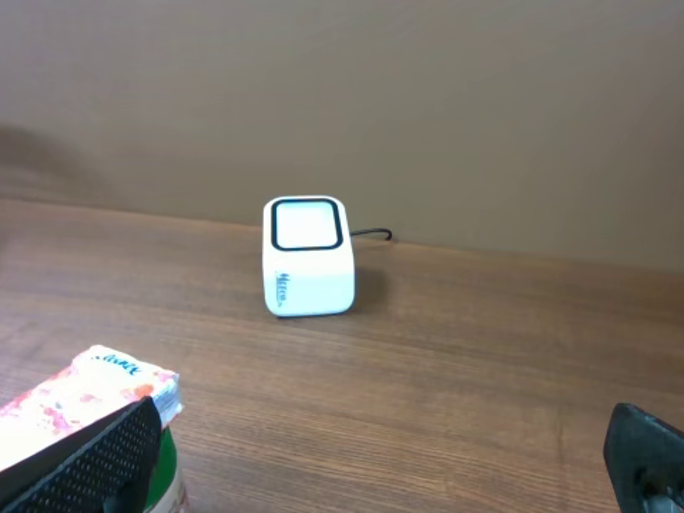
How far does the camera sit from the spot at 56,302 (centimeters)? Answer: 50.2
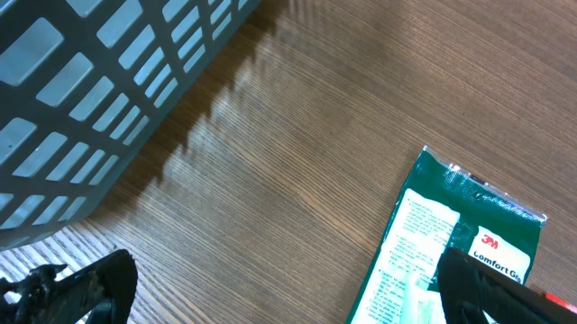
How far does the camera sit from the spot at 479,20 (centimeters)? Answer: 32.5
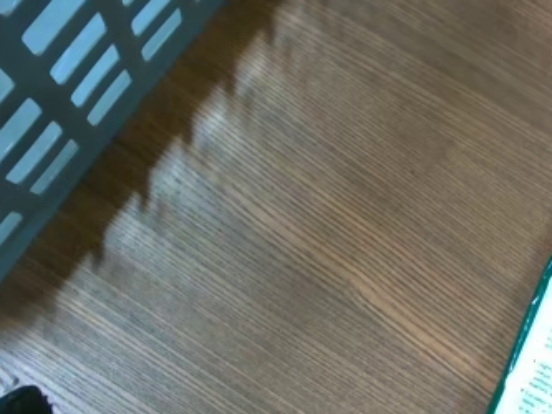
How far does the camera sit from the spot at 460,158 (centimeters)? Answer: 28.0
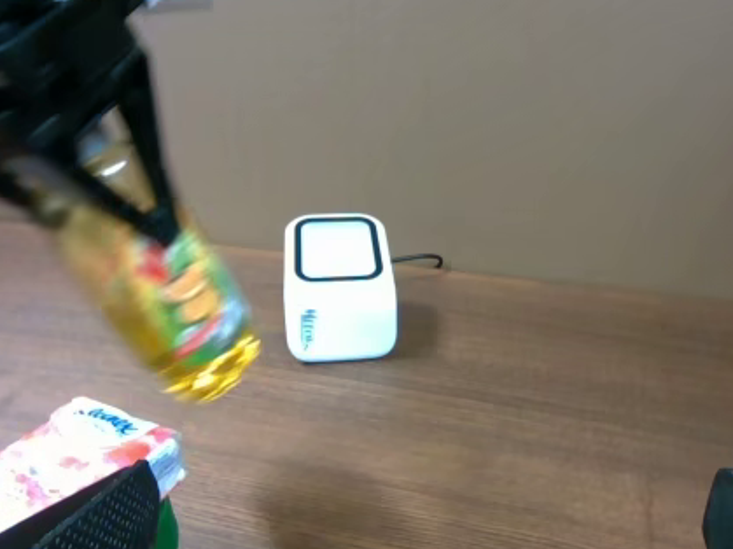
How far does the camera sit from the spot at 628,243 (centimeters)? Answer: 56.3
